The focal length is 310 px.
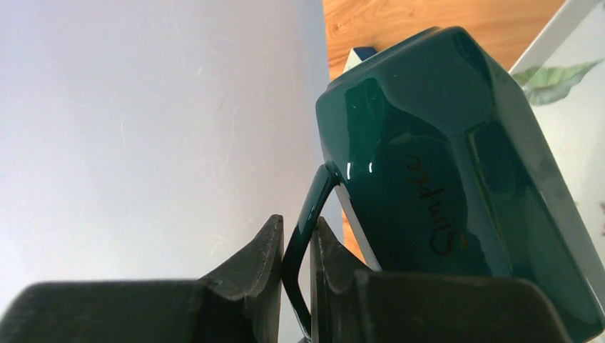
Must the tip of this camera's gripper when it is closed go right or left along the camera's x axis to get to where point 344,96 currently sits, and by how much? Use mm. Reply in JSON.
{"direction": "right", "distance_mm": 21}

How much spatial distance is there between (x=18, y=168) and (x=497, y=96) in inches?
22.51

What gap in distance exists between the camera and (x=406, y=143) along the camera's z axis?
0.095m

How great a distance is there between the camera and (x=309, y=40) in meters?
0.550

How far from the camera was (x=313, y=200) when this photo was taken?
4.33 inches

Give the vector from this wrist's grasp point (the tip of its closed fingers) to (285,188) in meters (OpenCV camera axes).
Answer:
(-0.021, 0.018, 0.455)

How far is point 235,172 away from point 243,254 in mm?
487

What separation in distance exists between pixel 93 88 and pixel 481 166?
51.3cm

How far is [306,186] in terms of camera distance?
0.620m

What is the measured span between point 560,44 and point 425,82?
8.60 inches

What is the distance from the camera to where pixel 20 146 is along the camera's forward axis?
0.425 m

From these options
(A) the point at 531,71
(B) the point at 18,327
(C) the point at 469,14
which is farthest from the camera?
(C) the point at 469,14

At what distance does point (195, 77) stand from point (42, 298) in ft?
1.668

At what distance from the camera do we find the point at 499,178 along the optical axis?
3.59 inches

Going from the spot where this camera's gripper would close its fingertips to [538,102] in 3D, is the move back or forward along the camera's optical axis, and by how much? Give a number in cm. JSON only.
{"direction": "forward", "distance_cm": 10.0}

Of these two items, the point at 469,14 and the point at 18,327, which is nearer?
the point at 18,327

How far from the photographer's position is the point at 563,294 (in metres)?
0.091

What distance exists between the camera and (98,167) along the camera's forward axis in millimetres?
470

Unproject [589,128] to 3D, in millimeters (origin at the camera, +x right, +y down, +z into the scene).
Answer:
(212, -30, 222)

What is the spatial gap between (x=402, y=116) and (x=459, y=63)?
0.074 feet

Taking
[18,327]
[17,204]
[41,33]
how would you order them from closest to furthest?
[18,327], [41,33], [17,204]

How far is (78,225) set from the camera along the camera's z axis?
478 millimetres

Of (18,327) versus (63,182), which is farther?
(63,182)

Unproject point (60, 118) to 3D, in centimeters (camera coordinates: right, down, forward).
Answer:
(-34.4, -7.3, 43.6)

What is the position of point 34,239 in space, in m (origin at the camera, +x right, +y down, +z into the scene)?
(-0.401, 0.105, 0.459)

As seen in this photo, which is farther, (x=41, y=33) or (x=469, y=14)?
(x=41, y=33)

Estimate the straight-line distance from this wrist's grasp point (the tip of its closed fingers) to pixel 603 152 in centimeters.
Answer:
23.7
